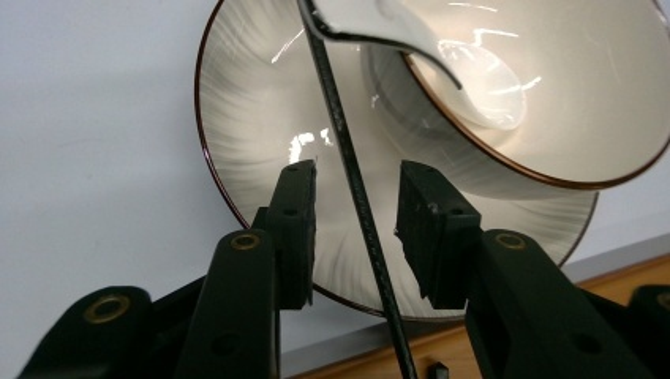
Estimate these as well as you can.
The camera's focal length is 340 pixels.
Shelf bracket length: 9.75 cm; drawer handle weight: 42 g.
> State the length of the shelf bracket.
The shelf bracket is 9.75 cm long.
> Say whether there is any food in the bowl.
No, there isn't.
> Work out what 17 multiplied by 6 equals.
102
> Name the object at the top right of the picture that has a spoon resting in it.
It is a cream-coloured bowl with a brown rim.
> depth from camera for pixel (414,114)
It's 0.102 m away.
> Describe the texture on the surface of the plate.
The plate has fine, radiating ridges running toward its edge.
